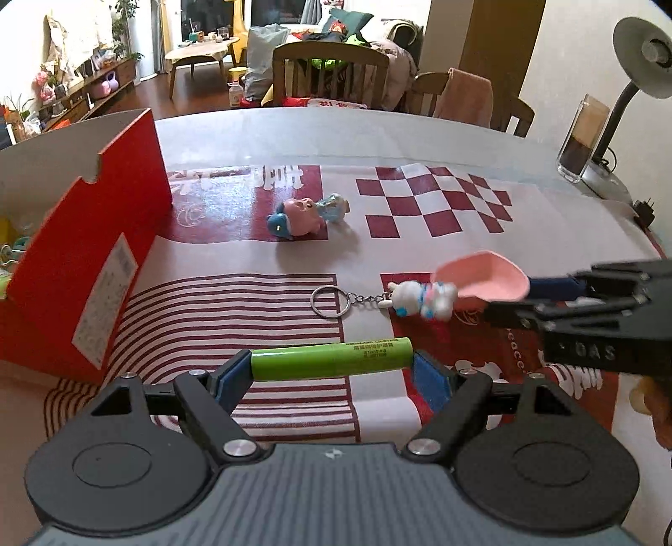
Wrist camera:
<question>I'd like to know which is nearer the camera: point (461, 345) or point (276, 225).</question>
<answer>point (461, 345)</answer>
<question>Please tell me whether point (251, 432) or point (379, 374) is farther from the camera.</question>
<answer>point (379, 374)</answer>
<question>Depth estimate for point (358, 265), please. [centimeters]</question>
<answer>approximately 25.6 cm</answer>
